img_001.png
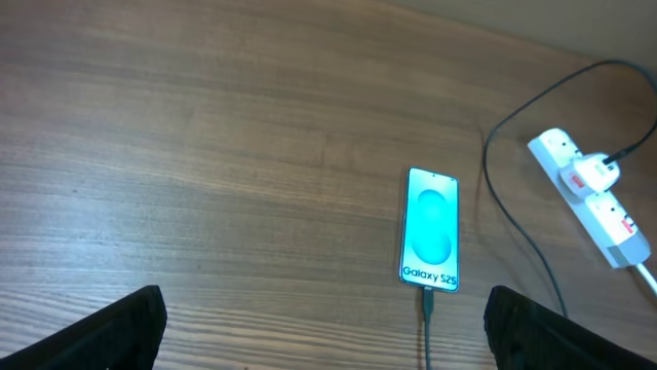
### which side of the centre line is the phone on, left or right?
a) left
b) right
b) right

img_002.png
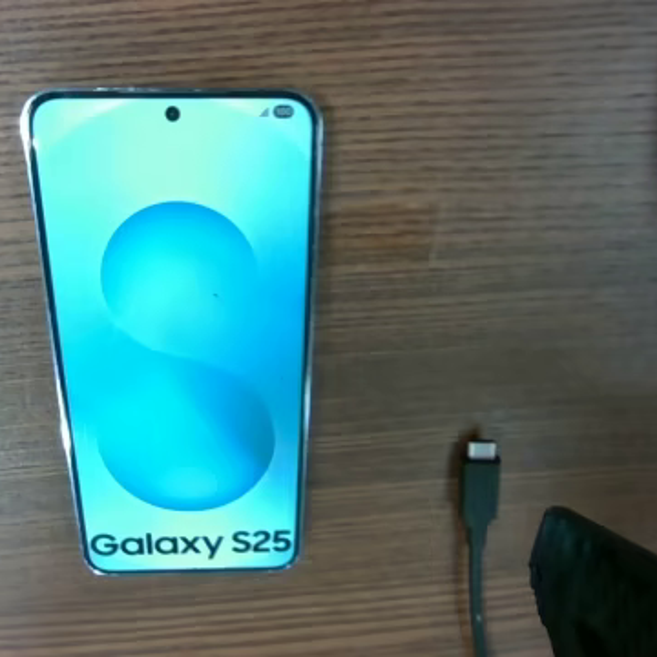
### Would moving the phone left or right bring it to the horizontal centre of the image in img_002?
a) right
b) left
a) right

